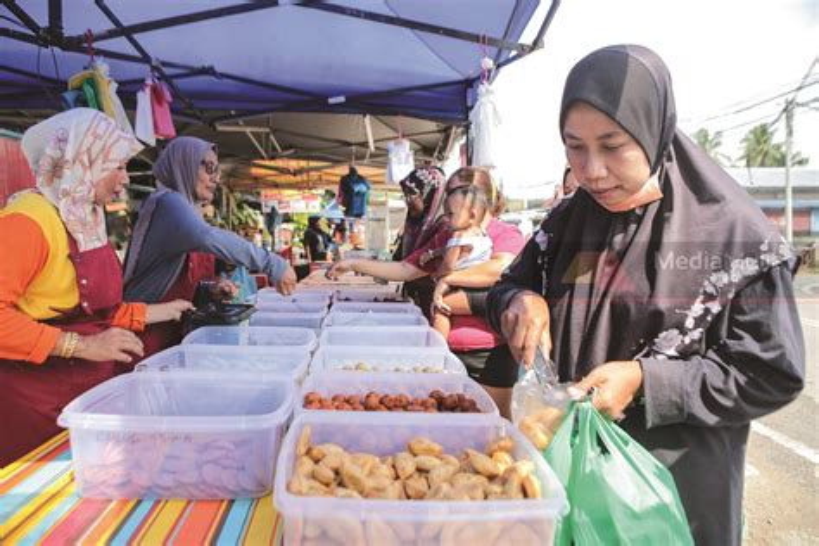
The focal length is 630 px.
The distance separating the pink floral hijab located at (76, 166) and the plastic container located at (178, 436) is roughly 85.5 cm.
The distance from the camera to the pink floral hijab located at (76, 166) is 152.6 cm.
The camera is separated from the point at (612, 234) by 116.0 cm.
